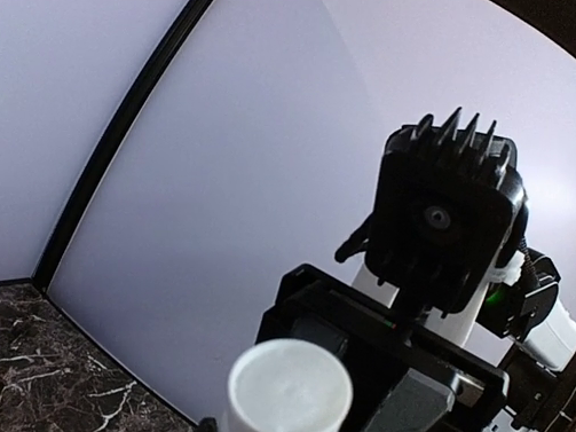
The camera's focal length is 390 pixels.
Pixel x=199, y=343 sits 26.9 in from the camera.
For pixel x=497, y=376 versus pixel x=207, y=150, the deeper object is pixel x=207, y=150.
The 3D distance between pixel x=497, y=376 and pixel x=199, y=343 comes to 24.9 in.
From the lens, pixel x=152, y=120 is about 28.3 in away.
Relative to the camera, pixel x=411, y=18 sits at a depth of 25.2 in.
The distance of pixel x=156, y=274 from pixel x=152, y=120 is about 11.7 in.
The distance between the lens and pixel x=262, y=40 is 27.1 in.
